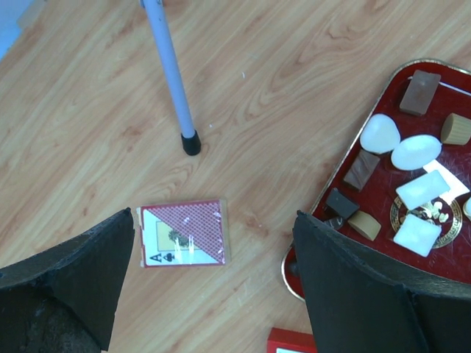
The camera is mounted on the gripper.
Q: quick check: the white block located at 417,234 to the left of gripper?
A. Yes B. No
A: B
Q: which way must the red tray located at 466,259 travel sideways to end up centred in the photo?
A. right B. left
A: B
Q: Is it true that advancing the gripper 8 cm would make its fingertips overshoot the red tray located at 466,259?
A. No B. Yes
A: B
